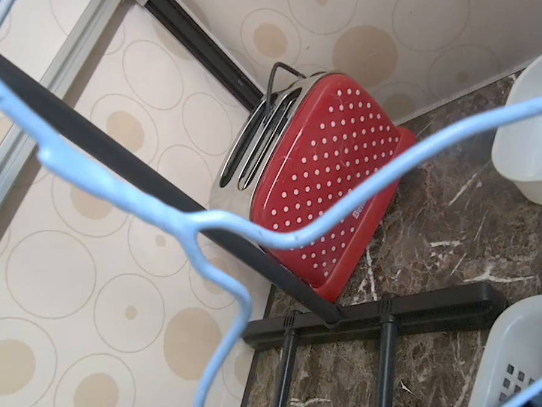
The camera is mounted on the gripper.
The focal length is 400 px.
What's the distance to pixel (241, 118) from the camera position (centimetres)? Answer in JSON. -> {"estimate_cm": 80.1}
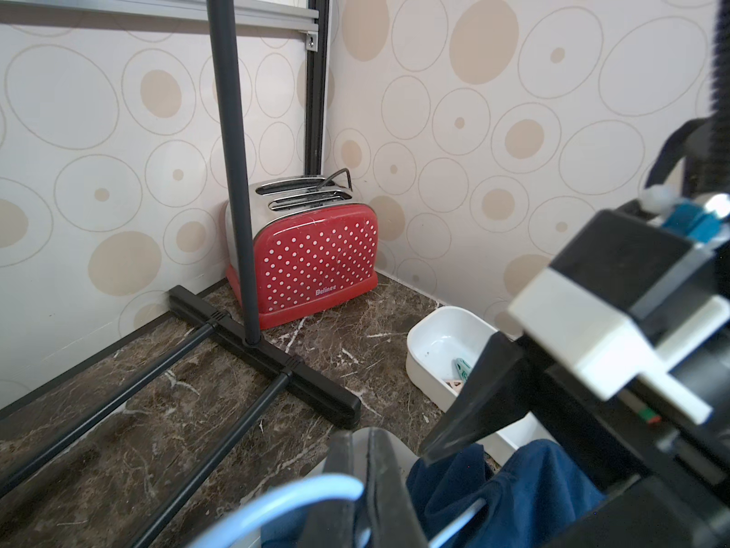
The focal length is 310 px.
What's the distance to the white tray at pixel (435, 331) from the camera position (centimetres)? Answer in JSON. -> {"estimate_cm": 56.1}
